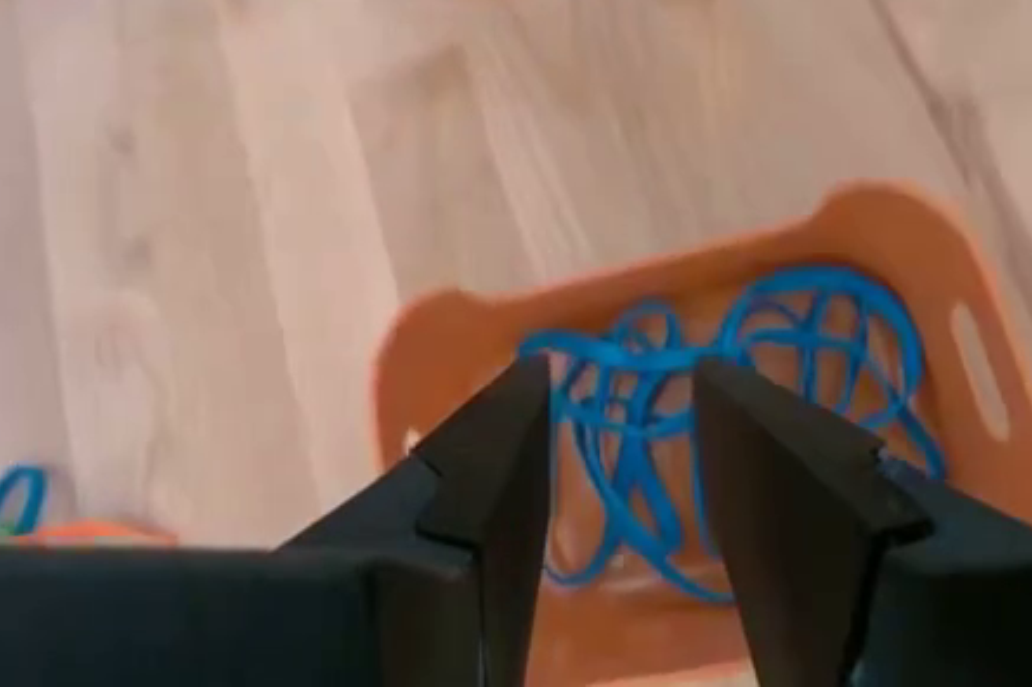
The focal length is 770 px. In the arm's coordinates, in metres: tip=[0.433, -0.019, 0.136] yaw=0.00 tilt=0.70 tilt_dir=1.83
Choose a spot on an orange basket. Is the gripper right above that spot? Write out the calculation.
Orange basket: at (619, 631)
Where the gripper would land: (682, 468)
Error right in the picture ~ -0.018 m
Error up in the picture ~ -0.043 m
Picture right, in the arm's axes = (cos(yaw), sin(yaw)) = (cos(0.00), sin(0.00)) = (1.000, 0.000)
Picture up, in the arm's axes = (-sin(yaw), cos(yaw)) = (0.000, 1.000)
Move = error right * picture right + error up * picture up = -0.018 * (1.000, 0.000) + (-0.043) * (0.000, 1.000) = (-0.018, -0.043) m
New position = tip + move = (0.433, -0.019) + (-0.018, -0.043) = (0.415, -0.062) m
Distance to move = sqrt((-0.018)**2 + (-0.043)**2) = 0.047 m
Lined up (within 0.02 m)? 0.047 >= 0.02, so no
